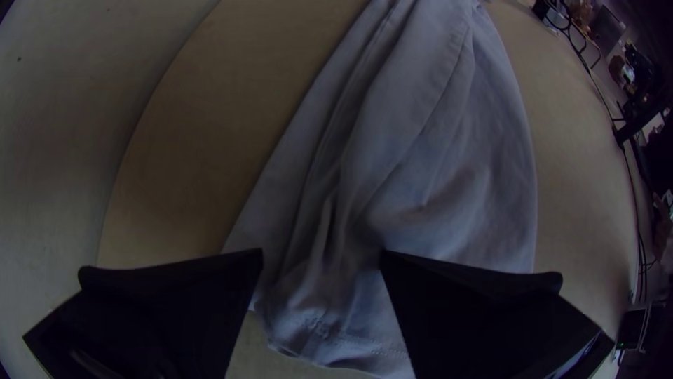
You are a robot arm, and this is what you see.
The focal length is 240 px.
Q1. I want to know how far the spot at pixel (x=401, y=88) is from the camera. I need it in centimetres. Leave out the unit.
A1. 13.4

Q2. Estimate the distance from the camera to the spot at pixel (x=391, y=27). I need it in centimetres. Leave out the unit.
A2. 16.9

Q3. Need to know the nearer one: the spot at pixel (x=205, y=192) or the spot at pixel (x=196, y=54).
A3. spot at pixel (x=205, y=192)

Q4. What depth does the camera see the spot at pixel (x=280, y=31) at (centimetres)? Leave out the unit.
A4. 19.3

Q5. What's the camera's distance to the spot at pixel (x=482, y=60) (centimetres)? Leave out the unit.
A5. 17.5

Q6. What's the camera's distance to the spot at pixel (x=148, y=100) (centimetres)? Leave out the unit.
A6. 17.3

